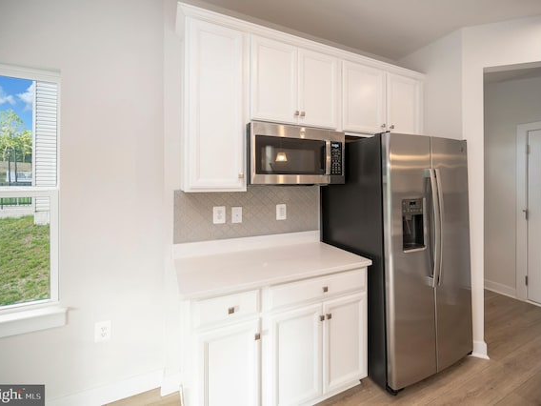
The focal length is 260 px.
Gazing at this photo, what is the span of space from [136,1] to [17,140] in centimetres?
117

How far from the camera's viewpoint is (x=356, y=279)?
1.70 metres

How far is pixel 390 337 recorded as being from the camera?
1.67 meters

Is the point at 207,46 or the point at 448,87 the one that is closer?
the point at 207,46

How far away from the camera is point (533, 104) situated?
114 inches

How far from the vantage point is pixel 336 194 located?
2151 mm

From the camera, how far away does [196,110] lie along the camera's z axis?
1.60 m

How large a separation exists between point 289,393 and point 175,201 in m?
1.39

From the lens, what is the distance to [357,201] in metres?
1.92

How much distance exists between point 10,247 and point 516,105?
499 cm

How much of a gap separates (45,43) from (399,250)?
253 centimetres

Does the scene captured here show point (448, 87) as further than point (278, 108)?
Yes

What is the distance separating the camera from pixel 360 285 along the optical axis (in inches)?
67.7

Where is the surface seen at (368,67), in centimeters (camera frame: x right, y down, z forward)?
(80, -110, 209)

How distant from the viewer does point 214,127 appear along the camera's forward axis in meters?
1.64

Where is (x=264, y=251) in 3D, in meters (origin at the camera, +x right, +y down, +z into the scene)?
(-0.04, 0.37, 2.04)

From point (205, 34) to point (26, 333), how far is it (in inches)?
81.1

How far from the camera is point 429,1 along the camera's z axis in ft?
6.00

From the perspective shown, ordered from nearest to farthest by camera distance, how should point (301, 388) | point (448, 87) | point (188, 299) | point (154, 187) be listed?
point (188, 299) < point (301, 388) < point (154, 187) < point (448, 87)

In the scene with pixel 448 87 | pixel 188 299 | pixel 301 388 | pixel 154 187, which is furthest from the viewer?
pixel 448 87

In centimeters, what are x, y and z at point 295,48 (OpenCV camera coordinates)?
(18, -108, 183)

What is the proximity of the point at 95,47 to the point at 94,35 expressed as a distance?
0.07 meters
